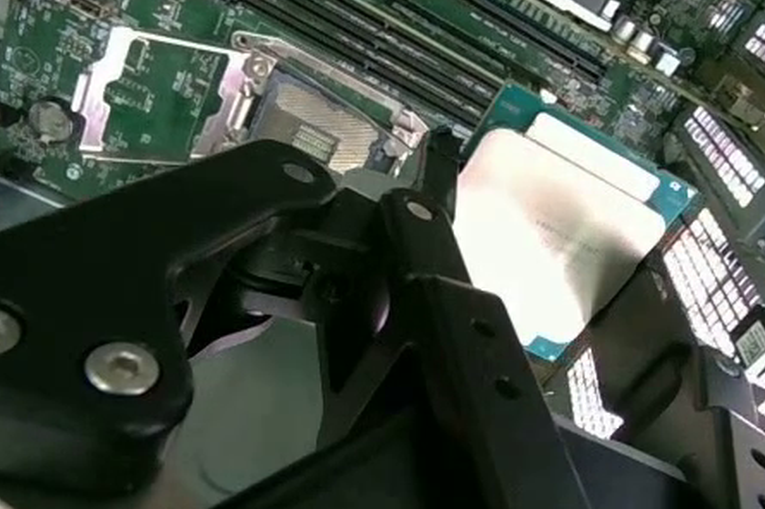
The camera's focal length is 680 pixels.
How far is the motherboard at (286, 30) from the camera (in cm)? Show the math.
Physical size ≈ 32.4 cm
Opposite edges: (6, 30), (736, 30)
Size in the image = 736 − 6 = 730 px
Distance from the camera = focal length × physical size ÷ size in the image = 680 × 32.4 ÷ 730 = 30.2 cm
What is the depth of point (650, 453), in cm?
11.2
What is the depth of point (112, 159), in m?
0.325
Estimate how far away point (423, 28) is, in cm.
29.6
